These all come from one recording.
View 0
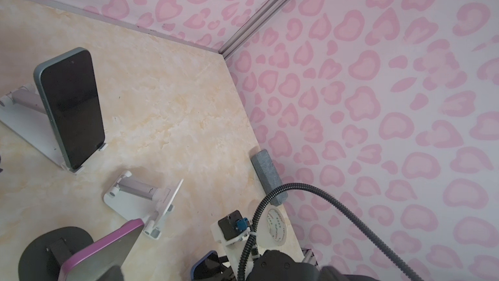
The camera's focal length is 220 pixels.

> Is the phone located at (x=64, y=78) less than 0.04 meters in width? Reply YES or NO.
NO.
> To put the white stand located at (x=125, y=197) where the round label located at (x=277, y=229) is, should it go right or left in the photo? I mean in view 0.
right
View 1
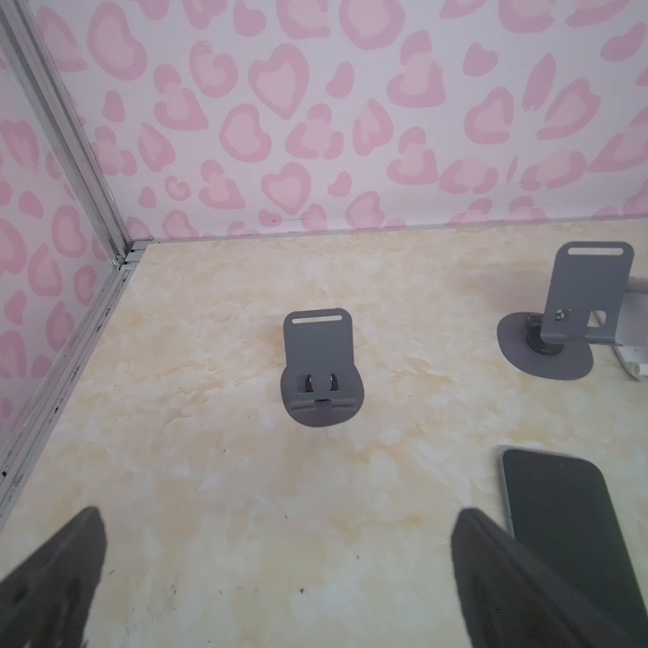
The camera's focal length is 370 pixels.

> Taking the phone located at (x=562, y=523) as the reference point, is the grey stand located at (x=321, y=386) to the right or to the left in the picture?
left
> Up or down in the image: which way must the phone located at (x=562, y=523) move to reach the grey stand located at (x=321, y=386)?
up
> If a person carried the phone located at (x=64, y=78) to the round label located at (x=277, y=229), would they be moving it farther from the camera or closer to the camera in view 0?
farther
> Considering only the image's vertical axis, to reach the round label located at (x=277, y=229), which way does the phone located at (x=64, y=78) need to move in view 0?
down
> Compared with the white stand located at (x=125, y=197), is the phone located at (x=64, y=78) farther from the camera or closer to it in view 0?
closer
